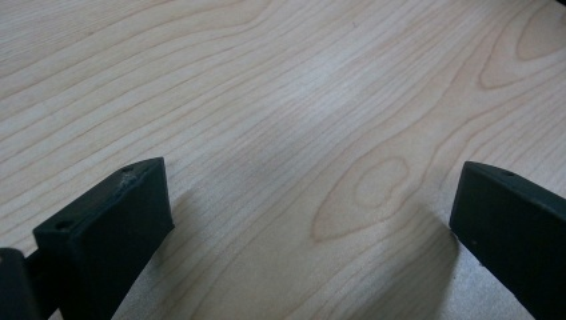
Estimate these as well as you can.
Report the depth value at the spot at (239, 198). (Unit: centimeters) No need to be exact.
about 10 centimeters
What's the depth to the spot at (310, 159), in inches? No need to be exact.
about 4 inches
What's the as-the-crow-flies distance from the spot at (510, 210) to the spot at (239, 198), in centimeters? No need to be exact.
about 8 centimeters
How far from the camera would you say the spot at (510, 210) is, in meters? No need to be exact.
about 0.07 meters
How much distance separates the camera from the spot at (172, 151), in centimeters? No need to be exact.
about 11 centimeters
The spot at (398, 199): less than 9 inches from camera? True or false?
true
